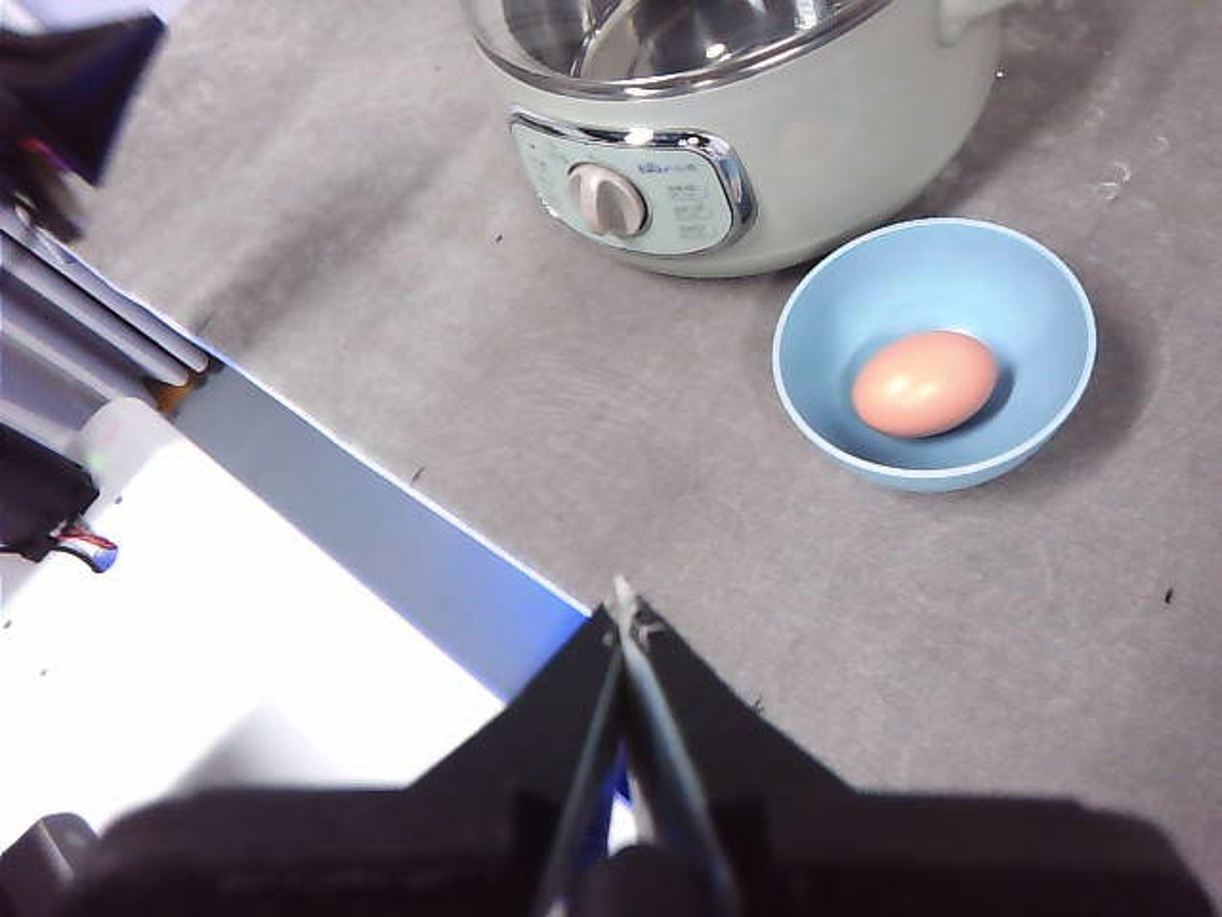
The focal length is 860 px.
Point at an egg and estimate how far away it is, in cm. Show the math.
Location: (925, 383)
Edge pixels: (859, 417), (990, 351)
Size in the image = sqrt((990 - 859)**2 + (417 - 351)**2) = 147 px
True size ~ 5.8 cm
Distance = focal length * true size / size in the image = 860 * 5.8 / 147 = 33.9 cm
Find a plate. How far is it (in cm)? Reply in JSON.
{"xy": [831, 409], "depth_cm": 37.8}
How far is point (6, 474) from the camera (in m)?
0.474
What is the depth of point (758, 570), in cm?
38.0
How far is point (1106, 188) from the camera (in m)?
0.408
